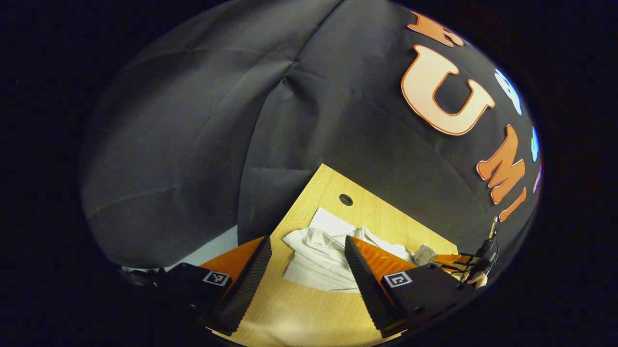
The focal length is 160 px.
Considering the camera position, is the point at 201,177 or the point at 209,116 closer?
the point at 209,116

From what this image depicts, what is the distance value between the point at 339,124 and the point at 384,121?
0.154m

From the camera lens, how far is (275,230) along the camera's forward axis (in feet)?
1.064

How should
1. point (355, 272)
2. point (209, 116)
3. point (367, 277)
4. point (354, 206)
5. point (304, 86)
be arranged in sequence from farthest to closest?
point (354, 206), point (304, 86), point (209, 116), point (355, 272), point (367, 277)

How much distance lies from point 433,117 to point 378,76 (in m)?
0.212

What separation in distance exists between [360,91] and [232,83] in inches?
14.26

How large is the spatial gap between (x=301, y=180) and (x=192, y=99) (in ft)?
1.698

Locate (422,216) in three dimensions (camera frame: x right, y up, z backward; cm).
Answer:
(55.6, -21.2, -58.0)

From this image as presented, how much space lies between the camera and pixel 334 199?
51.8 cm

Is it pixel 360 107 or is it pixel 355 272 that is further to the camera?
pixel 360 107

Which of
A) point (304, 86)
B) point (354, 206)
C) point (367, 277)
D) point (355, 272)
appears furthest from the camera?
point (354, 206)

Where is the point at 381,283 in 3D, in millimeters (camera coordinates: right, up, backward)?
(44, -73, -65)

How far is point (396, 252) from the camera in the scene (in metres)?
0.405

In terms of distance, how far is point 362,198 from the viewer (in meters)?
0.591

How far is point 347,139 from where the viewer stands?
0.533 m

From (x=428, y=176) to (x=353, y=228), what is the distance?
36.8 centimetres

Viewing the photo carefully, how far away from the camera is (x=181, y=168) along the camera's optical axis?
322 mm

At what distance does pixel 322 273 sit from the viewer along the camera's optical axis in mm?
271

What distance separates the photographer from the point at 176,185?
1.094 ft

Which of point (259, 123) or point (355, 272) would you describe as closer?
point (355, 272)

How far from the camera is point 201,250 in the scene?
715 mm

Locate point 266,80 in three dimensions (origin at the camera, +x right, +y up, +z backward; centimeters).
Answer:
(-11.5, 30.6, -33.8)

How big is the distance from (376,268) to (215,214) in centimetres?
68.6
